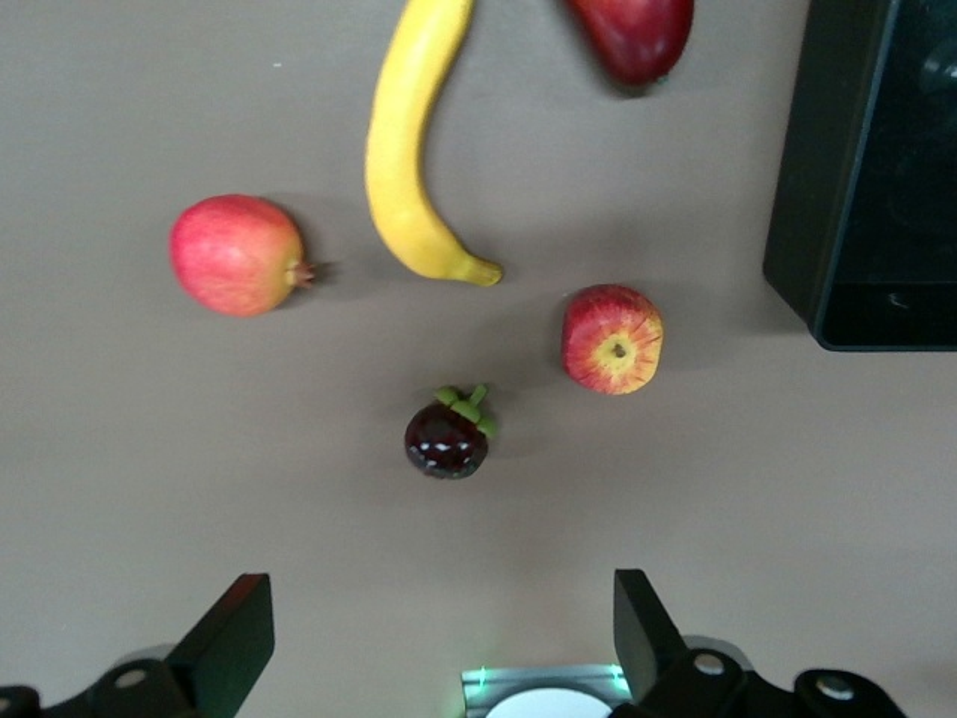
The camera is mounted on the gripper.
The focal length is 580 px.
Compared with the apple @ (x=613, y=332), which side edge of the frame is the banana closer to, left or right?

Left.

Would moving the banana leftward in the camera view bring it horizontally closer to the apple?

No.

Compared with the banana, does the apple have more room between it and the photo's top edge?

Yes.

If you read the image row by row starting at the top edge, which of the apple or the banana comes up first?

The banana.

